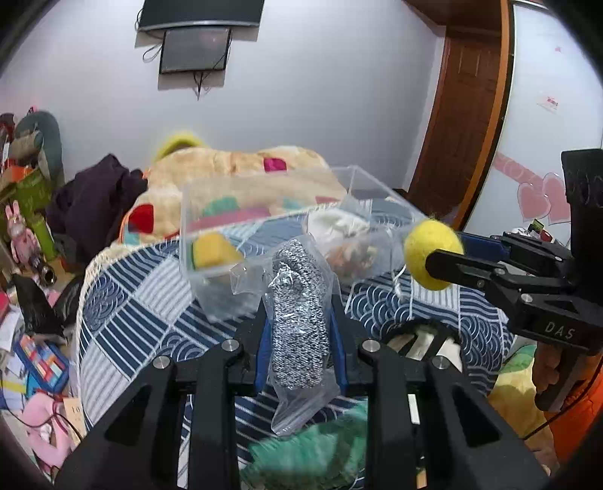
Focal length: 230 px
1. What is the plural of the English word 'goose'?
Geese.
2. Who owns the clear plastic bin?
I can't tell from the photo.
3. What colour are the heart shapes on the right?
Pink.
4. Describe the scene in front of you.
I see a cluttered room where my gripper holds a clear plastic packet with something silvery inside. Behind it, a clear plastic bin sits on patterned blue and white fabric, and another gripper on the right holds a round yellow object. There are assorted belongings on the left, a dark screen on the wall and a wooden door at the back.
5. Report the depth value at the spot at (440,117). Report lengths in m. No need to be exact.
About 1.7 meters from the camera.
